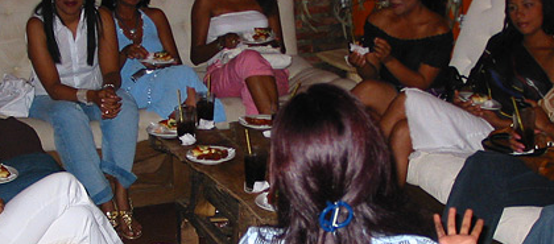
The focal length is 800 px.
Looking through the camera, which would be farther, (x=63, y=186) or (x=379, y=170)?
(x=63, y=186)

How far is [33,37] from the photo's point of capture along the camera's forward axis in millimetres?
3913

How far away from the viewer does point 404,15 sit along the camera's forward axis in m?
4.00

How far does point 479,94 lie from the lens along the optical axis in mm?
3621

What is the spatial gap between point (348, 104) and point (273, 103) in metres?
2.63

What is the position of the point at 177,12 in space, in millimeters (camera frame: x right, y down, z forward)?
(-582, -641, 4727)

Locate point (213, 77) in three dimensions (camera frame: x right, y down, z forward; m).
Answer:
(-0.35, -0.24, 4.35)

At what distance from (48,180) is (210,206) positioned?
0.88m

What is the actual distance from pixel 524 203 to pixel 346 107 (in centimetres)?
169

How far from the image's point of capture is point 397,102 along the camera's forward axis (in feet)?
11.3

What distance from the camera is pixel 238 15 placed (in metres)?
4.52

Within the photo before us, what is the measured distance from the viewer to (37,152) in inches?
137

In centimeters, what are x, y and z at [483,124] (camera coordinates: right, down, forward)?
(89, 1, 340)

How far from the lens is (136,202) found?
411 centimetres

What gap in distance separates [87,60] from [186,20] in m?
0.87

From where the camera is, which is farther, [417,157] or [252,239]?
[417,157]

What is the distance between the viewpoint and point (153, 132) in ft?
11.1

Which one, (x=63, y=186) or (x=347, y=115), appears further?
(x=63, y=186)

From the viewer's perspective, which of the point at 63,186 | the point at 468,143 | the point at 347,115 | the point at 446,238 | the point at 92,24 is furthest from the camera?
the point at 92,24

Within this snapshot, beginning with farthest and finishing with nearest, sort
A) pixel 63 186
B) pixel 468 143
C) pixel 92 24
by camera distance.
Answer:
pixel 92 24, pixel 468 143, pixel 63 186

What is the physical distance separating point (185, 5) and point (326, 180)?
3.47 m

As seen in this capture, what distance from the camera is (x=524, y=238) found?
2839 mm

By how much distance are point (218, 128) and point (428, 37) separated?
118 cm
